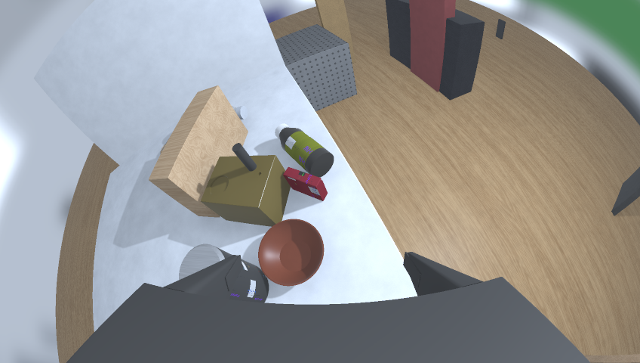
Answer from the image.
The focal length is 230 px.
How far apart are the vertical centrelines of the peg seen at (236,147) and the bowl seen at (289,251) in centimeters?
~12 cm.
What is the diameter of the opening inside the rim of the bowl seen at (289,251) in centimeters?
~9 cm.
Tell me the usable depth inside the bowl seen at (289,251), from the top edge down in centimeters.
~2 cm.
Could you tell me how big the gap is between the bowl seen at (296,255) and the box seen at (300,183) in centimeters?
~5 cm.
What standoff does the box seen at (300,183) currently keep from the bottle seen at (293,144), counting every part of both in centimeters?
~1 cm.
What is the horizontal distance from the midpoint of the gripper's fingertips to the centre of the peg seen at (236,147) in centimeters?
~20 cm.
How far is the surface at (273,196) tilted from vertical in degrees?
~0 degrees.
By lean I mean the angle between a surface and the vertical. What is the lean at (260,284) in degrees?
~0 degrees.
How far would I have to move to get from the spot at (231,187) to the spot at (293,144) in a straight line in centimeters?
~12 cm.
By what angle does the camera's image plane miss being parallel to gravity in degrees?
~56 degrees.
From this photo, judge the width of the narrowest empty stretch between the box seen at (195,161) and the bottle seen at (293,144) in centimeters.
~9 cm.
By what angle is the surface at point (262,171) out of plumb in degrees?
~87 degrees.
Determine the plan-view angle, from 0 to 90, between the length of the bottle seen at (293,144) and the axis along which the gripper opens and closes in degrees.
~51 degrees.
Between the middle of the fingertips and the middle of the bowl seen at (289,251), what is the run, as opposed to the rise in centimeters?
~9 cm.
